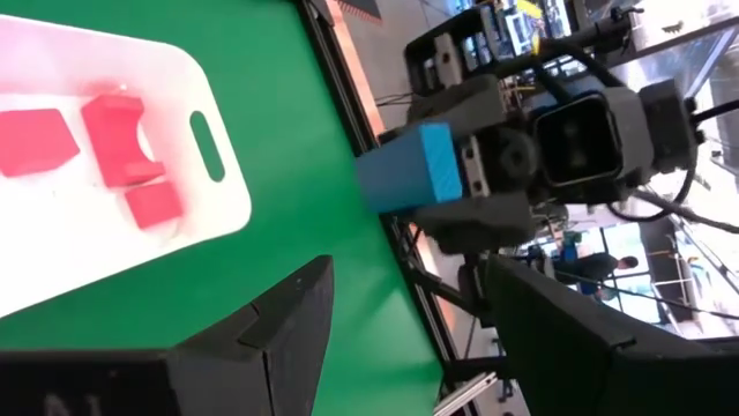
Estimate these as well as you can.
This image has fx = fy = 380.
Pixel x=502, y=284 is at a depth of 9.3 cm.
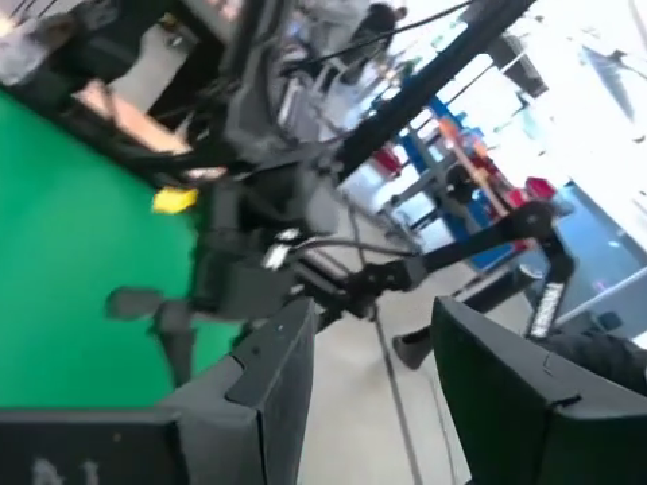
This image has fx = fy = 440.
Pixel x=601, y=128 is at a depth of 457.2 cm.
